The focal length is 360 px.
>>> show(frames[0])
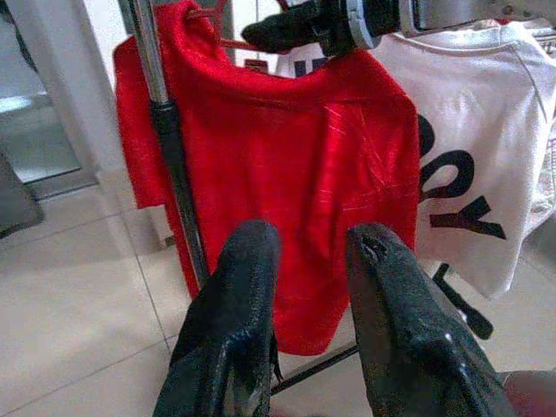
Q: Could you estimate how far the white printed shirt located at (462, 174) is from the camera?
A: 452mm.
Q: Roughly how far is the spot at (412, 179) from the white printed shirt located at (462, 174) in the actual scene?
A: 115mm.
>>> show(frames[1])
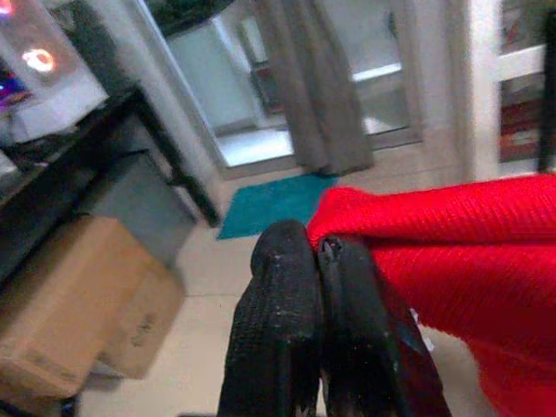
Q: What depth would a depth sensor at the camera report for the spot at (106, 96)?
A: 1087mm.
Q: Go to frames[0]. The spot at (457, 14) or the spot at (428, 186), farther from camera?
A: The spot at (428, 186).
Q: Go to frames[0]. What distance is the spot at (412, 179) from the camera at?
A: 382mm.
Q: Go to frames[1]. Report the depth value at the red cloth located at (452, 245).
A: 78mm.
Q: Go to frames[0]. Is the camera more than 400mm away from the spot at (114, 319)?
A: Yes.
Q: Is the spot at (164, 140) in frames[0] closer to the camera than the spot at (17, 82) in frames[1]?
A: Yes.
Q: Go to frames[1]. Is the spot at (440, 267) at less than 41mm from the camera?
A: No.
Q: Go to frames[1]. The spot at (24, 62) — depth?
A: 881mm.
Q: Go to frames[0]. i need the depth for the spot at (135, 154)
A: 428mm.
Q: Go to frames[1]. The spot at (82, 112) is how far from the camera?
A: 998mm.
